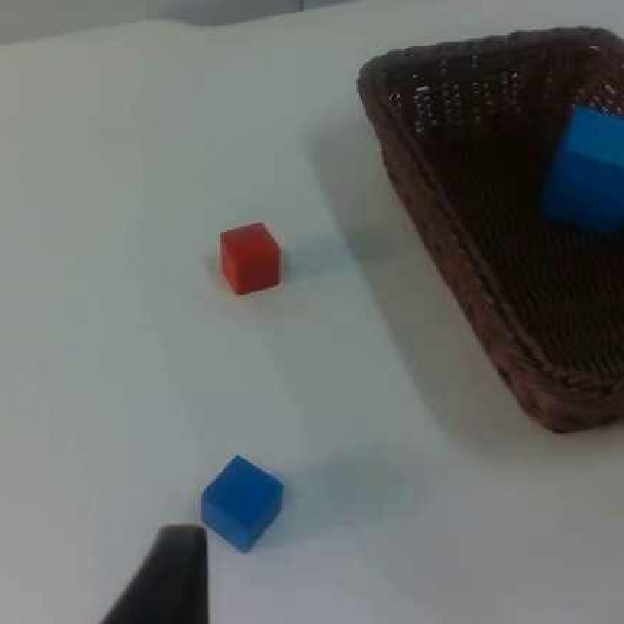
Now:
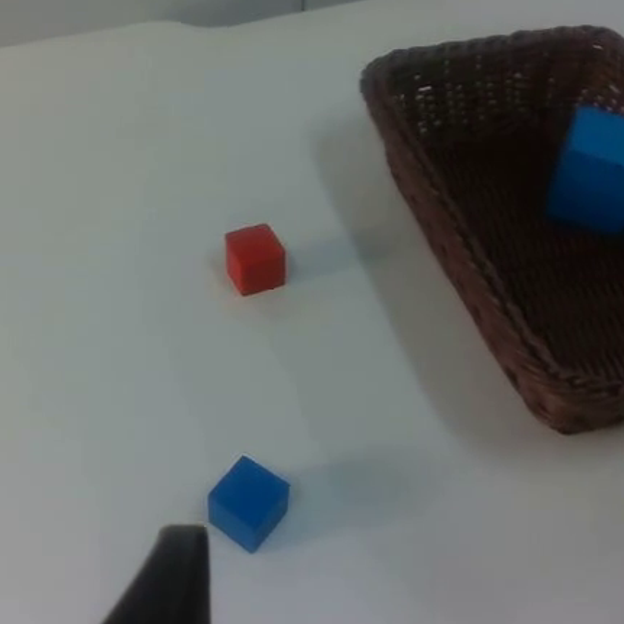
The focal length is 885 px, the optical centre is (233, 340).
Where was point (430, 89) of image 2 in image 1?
[427, 89]
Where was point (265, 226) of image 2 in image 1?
[261, 225]
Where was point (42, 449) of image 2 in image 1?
[36, 447]
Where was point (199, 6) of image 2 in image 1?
[196, 5]
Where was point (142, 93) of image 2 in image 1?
[139, 92]
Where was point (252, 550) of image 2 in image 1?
[245, 550]
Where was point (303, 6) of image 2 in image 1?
[301, 5]
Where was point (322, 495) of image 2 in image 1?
[315, 494]
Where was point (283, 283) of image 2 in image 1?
[277, 282]
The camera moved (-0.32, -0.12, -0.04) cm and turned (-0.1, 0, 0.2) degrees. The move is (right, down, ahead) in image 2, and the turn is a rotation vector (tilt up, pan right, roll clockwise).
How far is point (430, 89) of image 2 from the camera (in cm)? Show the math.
Same point in image 1: (427, 89)
Lens distortion: small
Without the rotation = (427, 89) rotated by (0.1, 0, -0.2) degrees = (426, 87)
Shift in x = 426 − 430 = -4 px, too small to triangulate
Depth ≈ 59.8 cm
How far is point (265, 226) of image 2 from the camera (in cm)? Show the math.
Same point in image 1: (261, 225)
Lens distortion: small
Without the rotation = (261, 225) rotated by (0.1, 0, -0.2) degrees = (261, 223)
Shift in x = 261 − 265 = -4 px, too small to triangulate
Depth ≈ 53.9 cm
